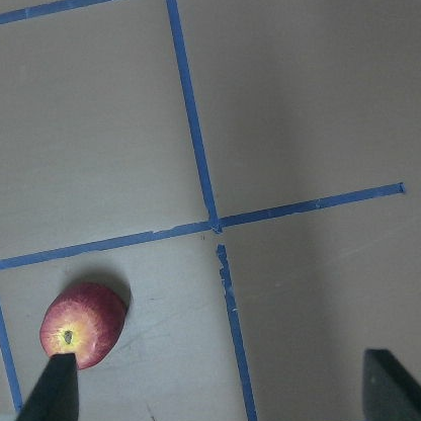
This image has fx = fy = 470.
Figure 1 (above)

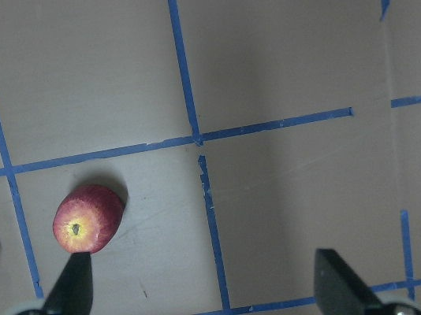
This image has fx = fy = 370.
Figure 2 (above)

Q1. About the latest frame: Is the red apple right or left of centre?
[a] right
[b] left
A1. [b] left

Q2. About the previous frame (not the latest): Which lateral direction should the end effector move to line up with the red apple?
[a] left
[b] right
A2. [a] left

